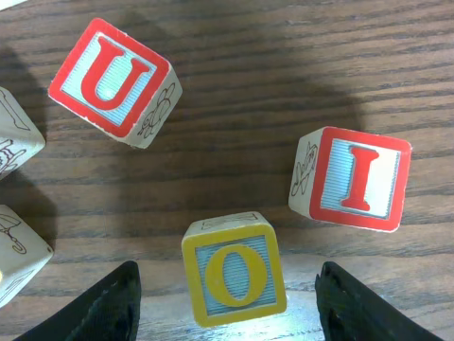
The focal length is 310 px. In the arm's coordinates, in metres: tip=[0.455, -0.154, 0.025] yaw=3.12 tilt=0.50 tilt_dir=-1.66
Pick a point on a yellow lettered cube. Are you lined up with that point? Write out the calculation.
Yellow lettered cube: pixel (229, 242)
Going straight down, the gripper lands at: (223, 279)
Gap right in the image ≈ 0.002 m
Gap up in the image ≈ 0.011 m
Image right, in the arm's axes = (cos(yaw), sin(yaw)) = (cos(3.12), sin(3.12)) = (-1.000, 0.022)
Image up, in the arm's axes = (-sin(yaw), cos(yaw)) = (-0.022, -1.000)
Move = gap right × image right + gap up × image up = 0.002 × (-1.000, 0.022) + 0.011 × (-0.022, -1.000) = (-0.002, -0.011) m
Target = tip + move = (0.455, -0.154) + (-0.002, -0.011) = (0.453, -0.165) m
Length of the move = √((-0.002)² + (-0.011)²) = 0.011 m
Lined up (within 0.02 m)? 0.011 < 0.02, so yes
